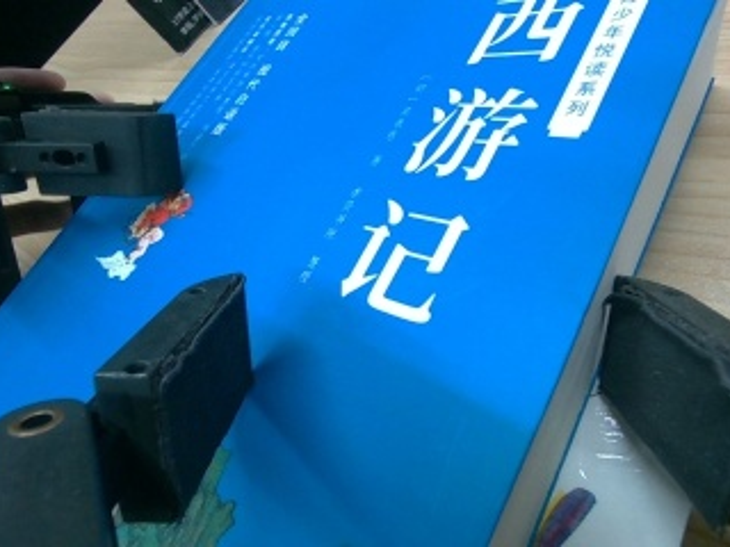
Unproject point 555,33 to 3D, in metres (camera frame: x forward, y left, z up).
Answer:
(0.097, -0.038, 0.048)

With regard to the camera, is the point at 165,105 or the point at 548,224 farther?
the point at 165,105

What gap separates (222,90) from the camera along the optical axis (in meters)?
0.170

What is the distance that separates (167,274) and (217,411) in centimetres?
5.5

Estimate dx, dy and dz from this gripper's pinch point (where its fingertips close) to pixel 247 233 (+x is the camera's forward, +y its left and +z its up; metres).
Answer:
(0.001, 0.040, 0.015)

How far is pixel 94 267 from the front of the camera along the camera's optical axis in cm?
14.0

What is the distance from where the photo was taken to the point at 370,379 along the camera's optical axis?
7.8cm

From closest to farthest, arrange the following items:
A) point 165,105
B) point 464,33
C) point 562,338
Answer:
point 562,338 < point 464,33 < point 165,105

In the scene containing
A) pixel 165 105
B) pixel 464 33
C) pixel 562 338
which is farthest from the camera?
pixel 165 105

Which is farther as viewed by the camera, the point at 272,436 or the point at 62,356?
the point at 62,356

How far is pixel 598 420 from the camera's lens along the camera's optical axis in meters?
0.085

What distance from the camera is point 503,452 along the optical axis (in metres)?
0.063

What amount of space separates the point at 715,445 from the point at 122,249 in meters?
0.140

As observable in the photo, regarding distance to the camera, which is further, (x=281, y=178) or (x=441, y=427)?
(x=281, y=178)

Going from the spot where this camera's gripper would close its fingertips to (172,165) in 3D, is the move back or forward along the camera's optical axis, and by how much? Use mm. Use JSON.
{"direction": "forward", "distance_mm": 32}

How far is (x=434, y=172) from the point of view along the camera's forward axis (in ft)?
0.309

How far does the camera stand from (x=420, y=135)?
101mm

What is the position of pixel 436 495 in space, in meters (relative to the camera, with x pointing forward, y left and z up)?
(0.065, -0.009, -0.029)

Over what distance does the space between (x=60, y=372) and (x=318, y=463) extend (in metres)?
0.076

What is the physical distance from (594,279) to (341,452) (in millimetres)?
45

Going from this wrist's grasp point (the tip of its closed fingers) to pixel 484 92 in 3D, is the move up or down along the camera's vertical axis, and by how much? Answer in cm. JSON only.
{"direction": "up", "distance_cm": 4.3}

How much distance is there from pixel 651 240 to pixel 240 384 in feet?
0.338

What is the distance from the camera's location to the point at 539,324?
6.9cm

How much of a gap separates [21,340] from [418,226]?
4.54 inches

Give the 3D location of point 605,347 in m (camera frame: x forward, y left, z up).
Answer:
(0.082, -0.041, -0.013)

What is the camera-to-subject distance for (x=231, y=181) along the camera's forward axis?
0.433 ft

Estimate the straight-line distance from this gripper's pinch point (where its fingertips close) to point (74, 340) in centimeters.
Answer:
8.4
